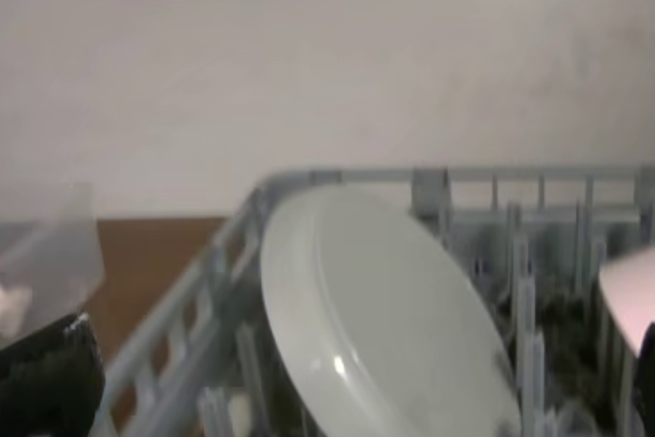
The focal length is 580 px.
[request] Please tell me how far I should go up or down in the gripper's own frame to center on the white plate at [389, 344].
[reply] 12.8 cm down
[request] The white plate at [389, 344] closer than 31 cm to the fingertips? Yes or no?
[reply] yes
